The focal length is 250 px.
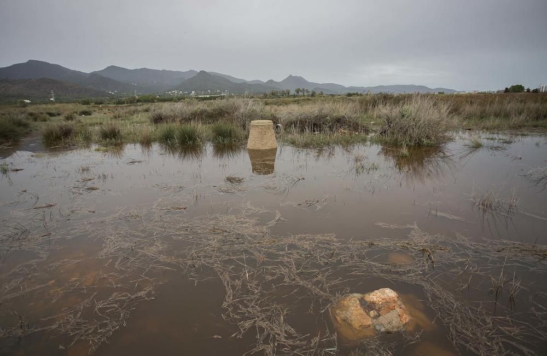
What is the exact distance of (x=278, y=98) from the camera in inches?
1425

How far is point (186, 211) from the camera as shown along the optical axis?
12.7 feet

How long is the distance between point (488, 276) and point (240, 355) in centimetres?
234

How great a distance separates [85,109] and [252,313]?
2928 cm

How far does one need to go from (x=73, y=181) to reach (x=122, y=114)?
15362mm

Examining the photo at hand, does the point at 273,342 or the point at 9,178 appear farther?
the point at 9,178

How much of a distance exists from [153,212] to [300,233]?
7.38ft

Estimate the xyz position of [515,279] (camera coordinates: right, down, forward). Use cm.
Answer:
(223, 94, 235)

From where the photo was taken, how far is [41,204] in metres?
4.20

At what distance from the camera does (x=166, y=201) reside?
4242 mm

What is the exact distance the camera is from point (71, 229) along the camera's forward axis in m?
3.38

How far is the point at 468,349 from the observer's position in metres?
1.72

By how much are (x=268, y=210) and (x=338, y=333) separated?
2.16 meters

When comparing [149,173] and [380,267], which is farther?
[149,173]

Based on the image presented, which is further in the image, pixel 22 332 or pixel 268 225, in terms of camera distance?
pixel 268 225

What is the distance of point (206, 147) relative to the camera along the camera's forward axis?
29.1 ft

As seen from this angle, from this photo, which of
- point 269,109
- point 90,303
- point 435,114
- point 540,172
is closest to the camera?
point 90,303

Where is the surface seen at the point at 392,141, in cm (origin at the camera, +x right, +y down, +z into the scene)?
(408, -127, 873)

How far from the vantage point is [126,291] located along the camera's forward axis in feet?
7.57

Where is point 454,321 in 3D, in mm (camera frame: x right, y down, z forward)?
(1368, 1083, 1920)

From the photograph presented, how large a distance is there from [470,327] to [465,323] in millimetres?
35

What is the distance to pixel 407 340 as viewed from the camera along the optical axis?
70.2 inches

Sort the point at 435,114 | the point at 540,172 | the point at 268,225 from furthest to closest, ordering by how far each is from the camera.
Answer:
1. the point at 435,114
2. the point at 540,172
3. the point at 268,225
